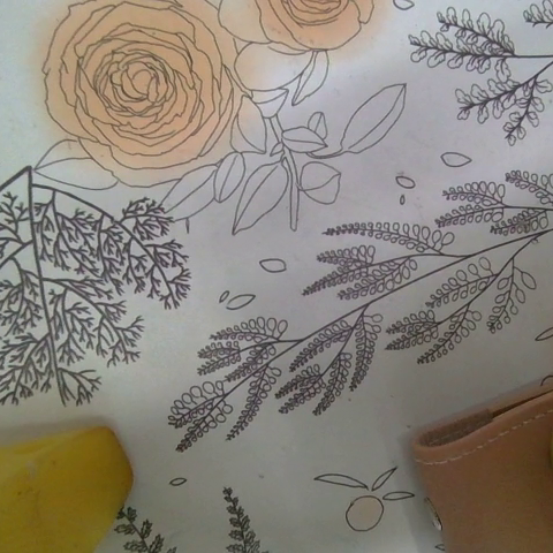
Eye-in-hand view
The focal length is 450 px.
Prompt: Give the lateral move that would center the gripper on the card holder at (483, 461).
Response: right by 3.2 centimeters

